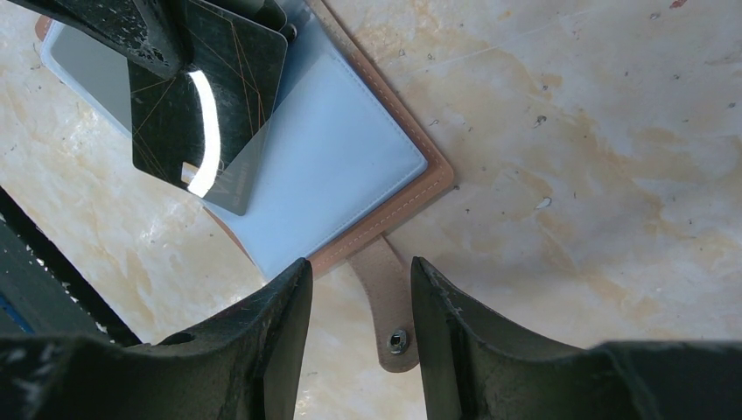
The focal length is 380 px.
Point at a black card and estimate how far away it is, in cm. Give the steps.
Location: (202, 111)
Opposite edges: (130, 83), (267, 120)
Size in the image = √((267 − 130)² + (120 − 83)²) = 142 px
True size ≈ 5.1 cm
Distance = focal length × true size ÷ size in the image = 380 × 5.1 ÷ 142 = 13.6 cm
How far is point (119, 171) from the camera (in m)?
0.19
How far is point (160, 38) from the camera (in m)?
0.11
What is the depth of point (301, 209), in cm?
15.3
